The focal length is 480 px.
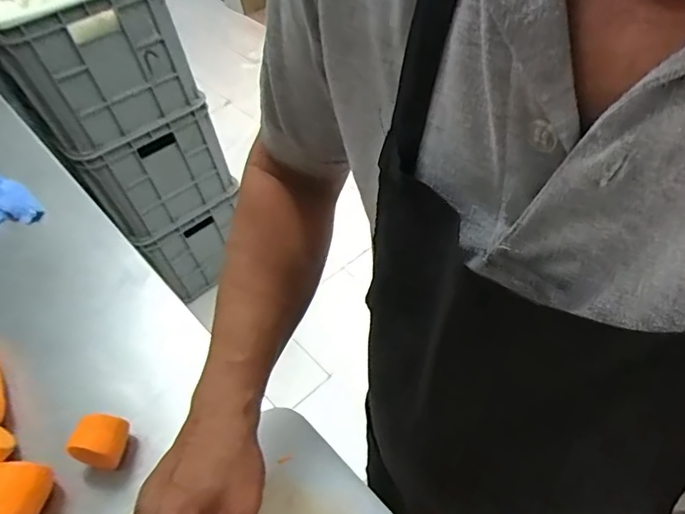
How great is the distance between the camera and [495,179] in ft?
0.640

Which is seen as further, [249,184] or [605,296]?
[249,184]

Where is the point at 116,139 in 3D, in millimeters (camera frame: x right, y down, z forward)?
(-500, -261, 1198)

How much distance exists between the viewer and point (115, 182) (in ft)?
4.167

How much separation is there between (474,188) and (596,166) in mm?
62

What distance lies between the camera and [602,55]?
147mm

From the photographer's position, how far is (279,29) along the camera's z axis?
31.0cm

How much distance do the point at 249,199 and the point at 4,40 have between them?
89.9 centimetres

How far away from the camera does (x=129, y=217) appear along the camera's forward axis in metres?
1.333

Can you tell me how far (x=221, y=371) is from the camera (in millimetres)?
371

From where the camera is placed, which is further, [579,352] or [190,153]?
[190,153]

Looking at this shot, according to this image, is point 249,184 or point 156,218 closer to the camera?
point 249,184

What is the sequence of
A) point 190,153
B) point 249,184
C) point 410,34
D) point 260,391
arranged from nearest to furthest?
point 410,34 < point 260,391 < point 249,184 < point 190,153

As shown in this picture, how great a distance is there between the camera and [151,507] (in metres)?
0.319

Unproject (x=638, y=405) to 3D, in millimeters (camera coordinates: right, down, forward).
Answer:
(161, 81, 235)

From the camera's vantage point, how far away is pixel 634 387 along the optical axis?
0.779 ft

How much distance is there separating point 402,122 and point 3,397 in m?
0.484

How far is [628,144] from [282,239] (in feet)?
0.940

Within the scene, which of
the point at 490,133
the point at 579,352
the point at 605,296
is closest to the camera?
the point at 605,296

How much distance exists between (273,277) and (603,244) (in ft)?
0.885

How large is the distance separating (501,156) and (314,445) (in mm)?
320

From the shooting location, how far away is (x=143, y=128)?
122.8 centimetres

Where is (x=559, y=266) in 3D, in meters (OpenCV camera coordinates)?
(0.087, 0.004, 0.180)
